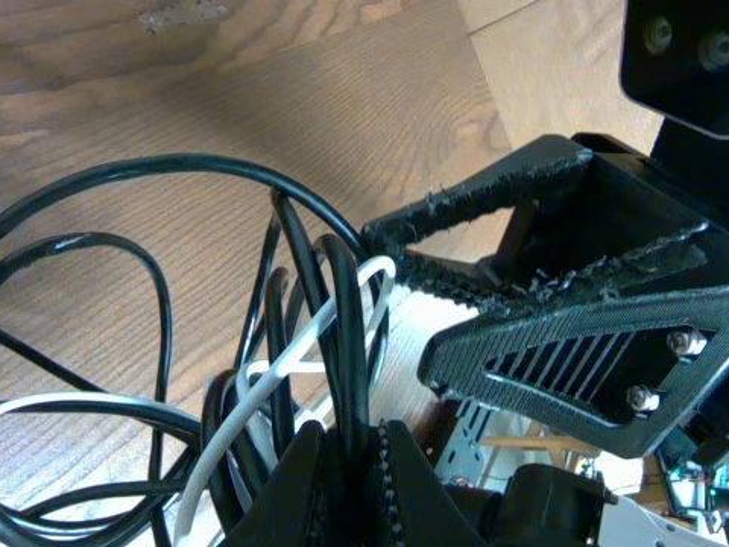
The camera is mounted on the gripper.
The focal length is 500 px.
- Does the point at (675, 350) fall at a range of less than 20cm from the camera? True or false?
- true
